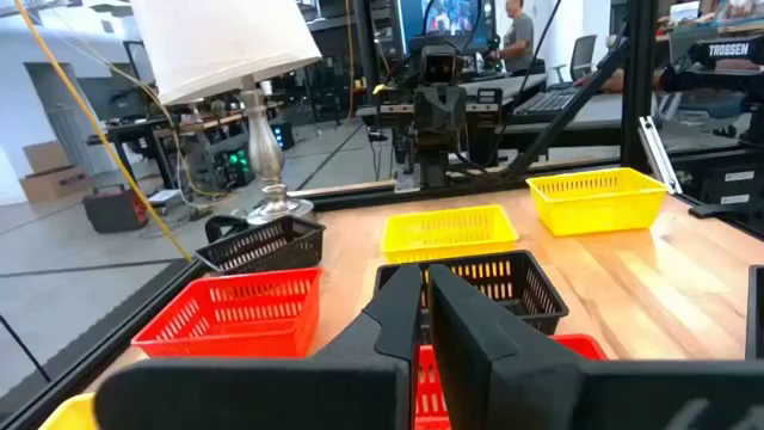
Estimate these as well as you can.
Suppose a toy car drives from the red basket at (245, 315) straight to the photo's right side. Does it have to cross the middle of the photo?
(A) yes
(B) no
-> (A) yes
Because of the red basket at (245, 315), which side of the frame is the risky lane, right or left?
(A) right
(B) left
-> (B) left
